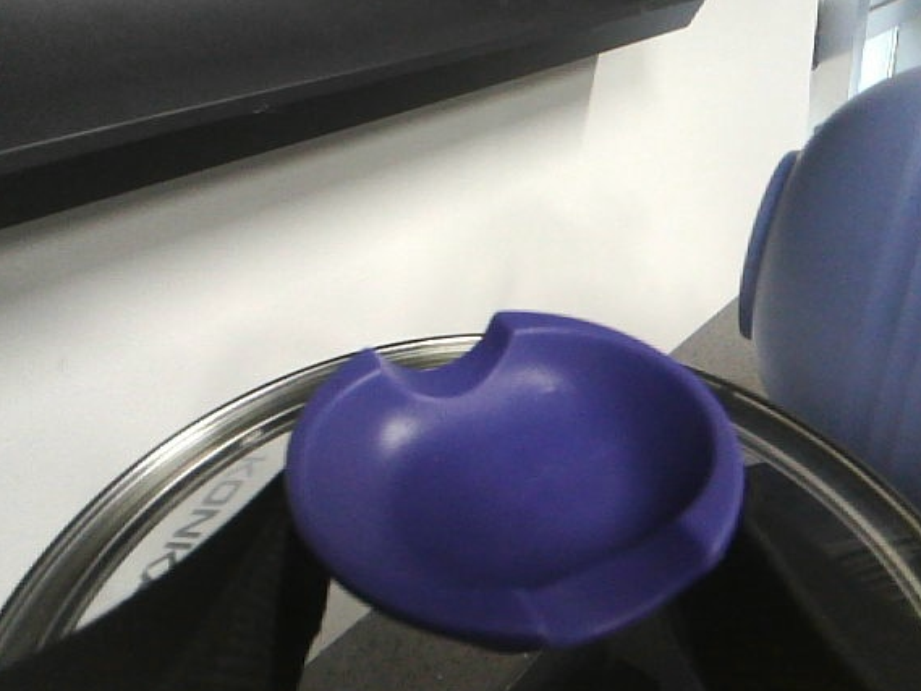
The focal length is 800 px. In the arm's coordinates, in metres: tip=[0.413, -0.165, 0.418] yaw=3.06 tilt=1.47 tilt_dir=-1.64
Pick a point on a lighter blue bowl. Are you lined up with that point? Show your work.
Lighter blue bowl: pixel (900, 287)
Where the gripper would land if it went straight down: (509, 515)
Offset right in the image ≈ 0.101 m
Offset up in the image ≈ 0.100 m
Image right, in the arm's axes = (cos(yaw), sin(yaw)) = (cos(3.06), sin(3.06)) = (-0.997, 0.082)
Image up, in the arm's axes = (-sin(yaw), cos(yaw)) = (-0.082, -0.997)
Move = offset right × image right + offset up × image up = 0.101 × (-0.997, 0.082) + 0.100 × (-0.082, -0.997) = (-0.109, -0.091) m
Target = tip + move = (0.413, -0.165) + (-0.109, -0.091) = (0.304, -0.256) m
Distance to move = √((-0.109)² + (-0.091)²) = 0.142 m
Lined up (within 0.02 m)? 0.142 ≥ 0.02, so no
